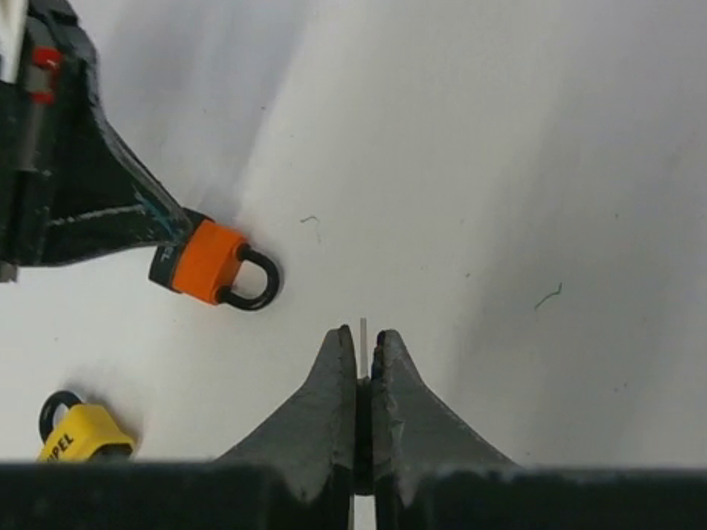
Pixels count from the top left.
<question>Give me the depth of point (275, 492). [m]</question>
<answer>approximately 0.039 meters</answer>
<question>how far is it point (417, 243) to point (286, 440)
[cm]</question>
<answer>approximately 25.9 centimeters</answer>
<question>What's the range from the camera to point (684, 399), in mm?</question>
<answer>approximately 274 millimeters</answer>
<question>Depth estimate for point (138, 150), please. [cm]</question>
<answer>approximately 42.7 centimeters</answer>
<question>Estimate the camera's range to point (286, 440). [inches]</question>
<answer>approximately 3.4 inches</answer>
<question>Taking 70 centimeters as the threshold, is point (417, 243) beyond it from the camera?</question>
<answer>no</answer>
